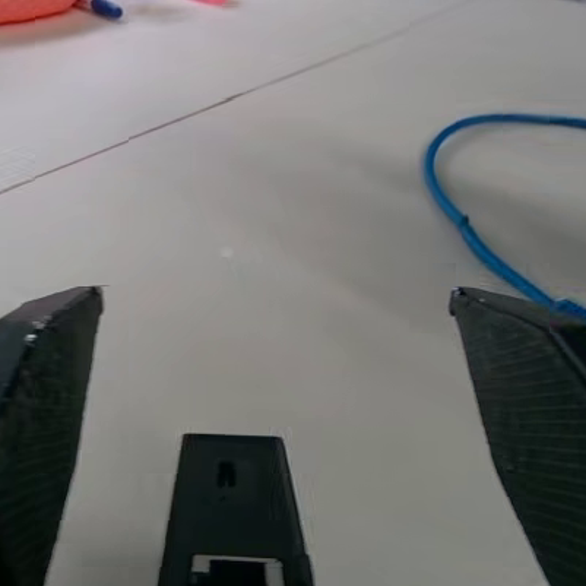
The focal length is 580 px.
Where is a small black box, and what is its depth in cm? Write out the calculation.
Location: (234, 525)
Endpoints: (168, 523), (300, 523)
Apparent span = 300 − 168 = 132 px
Physical span ≈ 2.4 cm
Distance = focal length × physical span / apparent span = 580 × 2.4 / 132 = 10.5 cm
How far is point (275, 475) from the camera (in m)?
0.112
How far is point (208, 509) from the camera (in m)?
0.108
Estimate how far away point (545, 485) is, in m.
0.072
